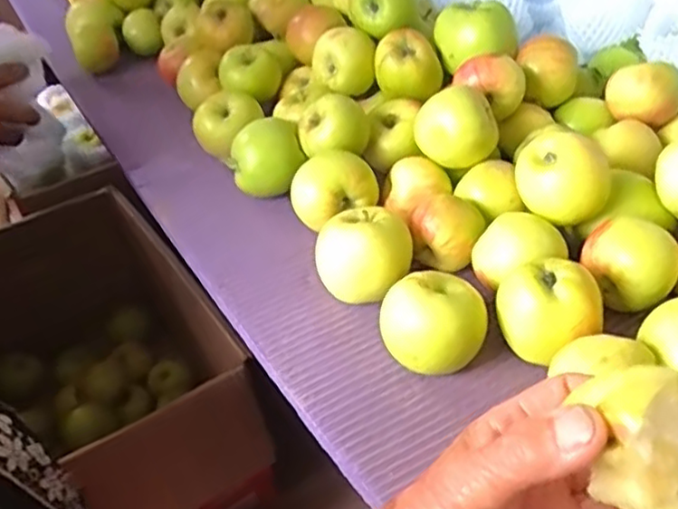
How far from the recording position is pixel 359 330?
475 millimetres

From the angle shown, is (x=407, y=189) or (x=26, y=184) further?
(x=26, y=184)

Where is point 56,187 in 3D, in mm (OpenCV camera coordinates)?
(-404, -95, 989)

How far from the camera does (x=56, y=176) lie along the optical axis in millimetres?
1020

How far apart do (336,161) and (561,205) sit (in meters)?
0.18

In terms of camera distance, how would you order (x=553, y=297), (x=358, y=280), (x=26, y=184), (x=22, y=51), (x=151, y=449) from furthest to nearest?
1. (x=26, y=184)
2. (x=22, y=51)
3. (x=151, y=449)
4. (x=358, y=280)
5. (x=553, y=297)

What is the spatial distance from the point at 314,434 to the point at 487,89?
314 mm

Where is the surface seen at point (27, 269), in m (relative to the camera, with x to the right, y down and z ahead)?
(-0.426, 0.020, 0.947)

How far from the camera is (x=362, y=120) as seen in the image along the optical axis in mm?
574

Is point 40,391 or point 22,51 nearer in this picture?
point 22,51

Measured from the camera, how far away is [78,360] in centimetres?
106.3

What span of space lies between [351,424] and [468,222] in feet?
0.54

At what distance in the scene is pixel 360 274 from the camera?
45.6cm

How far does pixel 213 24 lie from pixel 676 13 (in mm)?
454

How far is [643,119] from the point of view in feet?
1.82

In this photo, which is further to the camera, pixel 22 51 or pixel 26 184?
pixel 26 184

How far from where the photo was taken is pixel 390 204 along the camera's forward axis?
1.760ft

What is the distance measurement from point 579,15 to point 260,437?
1.774 feet

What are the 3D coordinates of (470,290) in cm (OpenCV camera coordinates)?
(8.3, 2.3, 42.7)

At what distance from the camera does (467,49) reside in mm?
603

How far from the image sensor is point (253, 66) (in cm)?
67.2

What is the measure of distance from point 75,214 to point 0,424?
21.17 inches

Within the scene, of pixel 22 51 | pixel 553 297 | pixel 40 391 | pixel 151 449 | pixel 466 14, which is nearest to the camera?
pixel 553 297
